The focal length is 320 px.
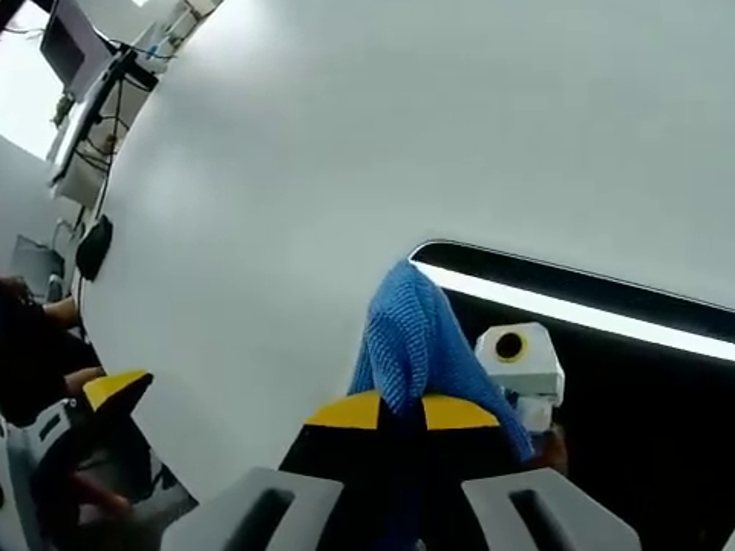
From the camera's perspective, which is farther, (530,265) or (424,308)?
(530,265)

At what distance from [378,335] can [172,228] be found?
24.3 centimetres

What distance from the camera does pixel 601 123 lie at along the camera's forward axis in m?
0.124

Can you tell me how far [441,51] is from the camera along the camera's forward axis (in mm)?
175

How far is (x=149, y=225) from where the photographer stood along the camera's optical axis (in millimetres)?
281

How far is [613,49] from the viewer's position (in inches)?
4.88

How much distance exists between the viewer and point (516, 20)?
157 mm

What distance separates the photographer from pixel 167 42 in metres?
2.737

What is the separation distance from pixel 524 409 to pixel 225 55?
477mm

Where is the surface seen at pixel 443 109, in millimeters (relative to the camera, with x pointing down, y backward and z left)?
(-95, -164, -43)

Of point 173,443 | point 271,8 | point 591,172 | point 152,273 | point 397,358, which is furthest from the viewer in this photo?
point 271,8

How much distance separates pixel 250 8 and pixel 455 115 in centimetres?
46.9

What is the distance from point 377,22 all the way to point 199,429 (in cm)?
34.7

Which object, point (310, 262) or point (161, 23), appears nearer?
point (310, 262)

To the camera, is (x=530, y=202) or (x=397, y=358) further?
(x=530, y=202)

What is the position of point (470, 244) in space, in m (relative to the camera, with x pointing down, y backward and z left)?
(-0.014, -0.142, -0.047)

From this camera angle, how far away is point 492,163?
0.145 metres

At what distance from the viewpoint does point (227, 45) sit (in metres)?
0.340

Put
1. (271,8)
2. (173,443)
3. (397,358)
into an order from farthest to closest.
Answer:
(271,8), (173,443), (397,358)

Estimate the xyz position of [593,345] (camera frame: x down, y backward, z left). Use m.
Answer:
(0.031, -0.107, -0.093)

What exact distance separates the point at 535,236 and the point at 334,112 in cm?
15.1

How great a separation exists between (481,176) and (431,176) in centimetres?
2.6

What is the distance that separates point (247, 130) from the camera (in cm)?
23.5
